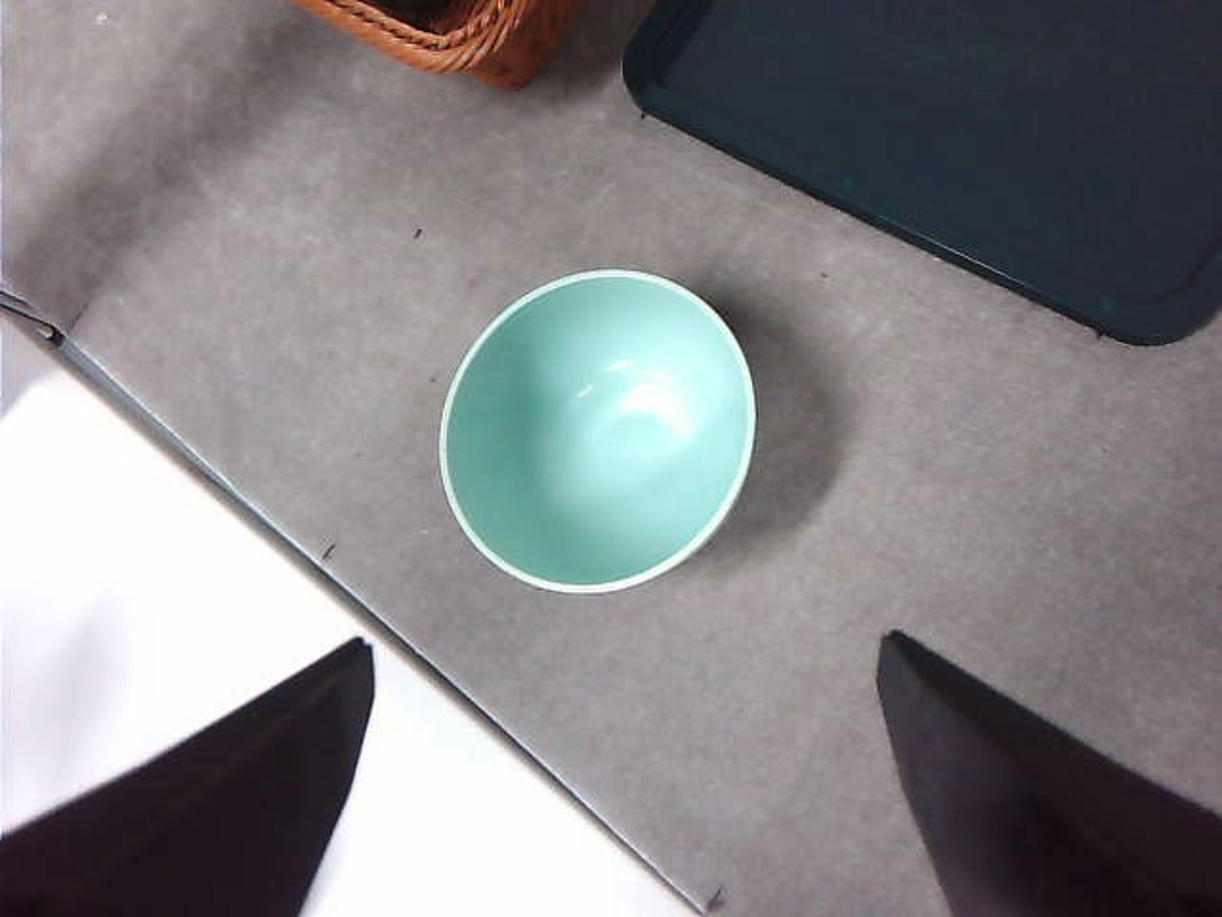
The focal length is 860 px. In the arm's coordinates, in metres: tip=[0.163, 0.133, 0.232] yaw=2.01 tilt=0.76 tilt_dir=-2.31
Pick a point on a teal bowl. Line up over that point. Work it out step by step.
Teal bowl: at (598, 428)
Spot straight below the gripper: (821, 711)
Gap right in the image ~ -0.085 m
Gap up in the image ~ 0.116 m
Image right, in the arm's axes = (cos(yaw), sin(yaw)) = (cos(2.01), sin(2.01)) = (-0.425, 0.905)
Image up, in the arm's axes = (-sin(yaw), cos(yaw)) = (-0.905, -0.425)
Move = gap right * image right + gap up * image up = -0.085 * (-0.425, 0.905) + 0.116 * (-0.905, -0.425) = (-0.069, -0.126) m
New position = tip + move = (0.163, 0.133) + (-0.069, -0.126) = (0.094, 0.007) m
Length of the move = sqrt((-0.069)**2 + (-0.126)**2) = 0.144 m
Lined up before the move (within 0.02 m)? 0.144 >= 0.02, so no
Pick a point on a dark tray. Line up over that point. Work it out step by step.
Dark tray: at (955, 136)
Spot straight below the gripper: (821, 711)
Gap right in the image ~ 0.069 m
Gap up in the image ~ 0.222 m
Image right, in the arm's axes = (cos(yaw), sin(yaw)) = (cos(2.01), sin(2.01)) = (-0.425, 0.905)
Image up, in the arm's axes = (-sin(yaw), cos(yaw)) = (-0.905, -0.425)
Move = gap right * image right + gap up * image up = 0.069 * (-0.425, 0.905) + 0.222 * (-0.905, -0.425) = (-0.230, -0.032) m
New position = tip + move = (0.163, 0.133) + (-0.230, -0.032) = (-0.067, 0.101) m
Length of the move = sqrt((-0.230)**2 + (-0.032)**2) = 0.232 m
Lined up before the move (within 0.02 m)? 0.232 >= 0.02, so no
